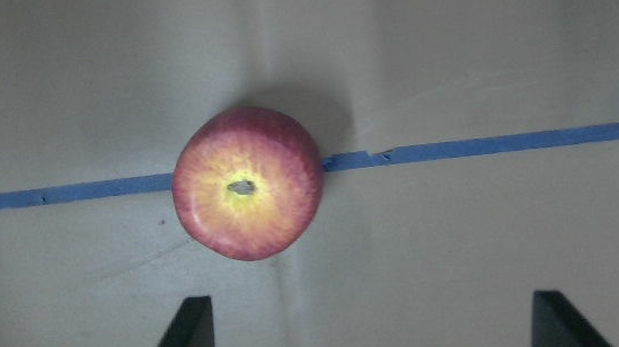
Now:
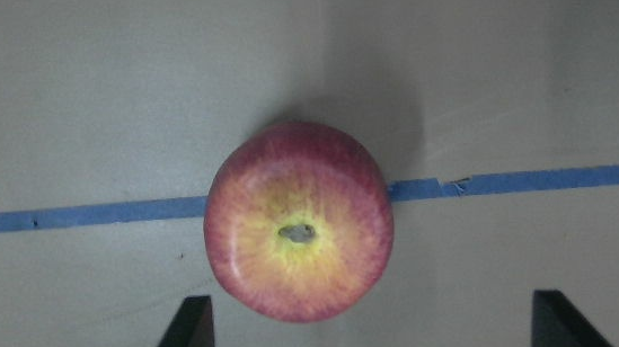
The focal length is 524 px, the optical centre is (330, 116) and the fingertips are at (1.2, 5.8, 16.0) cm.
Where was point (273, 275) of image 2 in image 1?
[224, 219]
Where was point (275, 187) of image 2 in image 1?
[222, 152]
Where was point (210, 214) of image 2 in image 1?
[175, 176]
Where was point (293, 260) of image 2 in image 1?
[239, 208]
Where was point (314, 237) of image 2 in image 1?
[254, 190]
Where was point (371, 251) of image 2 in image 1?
[298, 199]
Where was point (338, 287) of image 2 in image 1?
[275, 228]
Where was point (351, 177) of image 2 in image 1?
[280, 143]
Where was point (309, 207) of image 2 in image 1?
[249, 167]
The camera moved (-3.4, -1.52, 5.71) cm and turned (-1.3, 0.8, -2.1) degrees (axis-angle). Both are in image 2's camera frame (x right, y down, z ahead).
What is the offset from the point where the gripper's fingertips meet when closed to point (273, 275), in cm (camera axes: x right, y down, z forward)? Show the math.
Same point in image 1: (224, 219)
Lens distortion: small
Without the rotation = (224, 219) rotated by (1.3, -0.8, 2.1) degrees = (213, 203)
Parallax in y = 203 - 275 = -72 px
Pixels from centre = 203 - 116 = 87 px
Depth = (focal length * move down - pixels from centre * move ahead) / parallax = (524 * (-1.52) - 87 * 5.71) / (-72) = (-796.48 - 496.77) / (-72) = -1293.25 / (-72) = 18.0 cm
Right of the camera = (x - centre x) * depth / focal length = (273 - 330) * 18.0 / 524 = -2.0 cm
Down from the camera = (y - centre y) * depth / focal length = (275 - 116) * 18.0 / 524 = 5.5 cm
Offset = (right, down, depth) - fingertips = (-2.0, 5.5, 18.0) - (1.2, 5.8, 16.0) = (-3.2, -0.3, 2.0) cm
Between the fingers? no
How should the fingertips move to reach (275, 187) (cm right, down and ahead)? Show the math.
Same point in image 1: (222, 152)
Lens distortion: small
Without the rotation = (222, 152) rotated by (1.3, -0.8, 2.1) degrees = (213, 136)
Parallax in x = 213 - 275 = -62 px
Pixels from centre = 213 - 330 = -117 px
Depth = (focal length * move right - pixels from centre * move ahead) / parallax = (524 * (-3.4) - (-117) * 5.71) / (-62) = (-1781.6 - (-668.07)) / (-62) = -1113.53 / (-62) = 18.0 cm
Right of the camera = (x - centre x) * depth / focal length = (275 - 330) * 18.0 / 524 = -1.9 cm
Down from the camera = (y - centre y) * depth / focal length = (187 - 116) * 18.0 / 524 = 2.4 cm
Offset = (right, down, depth) - fingertips = (-1.9, 2.4, 18.0) - (1.2, 5.8, 16.0) = (-3.1, -3.4, 2.0) cm
Between the fingers? no
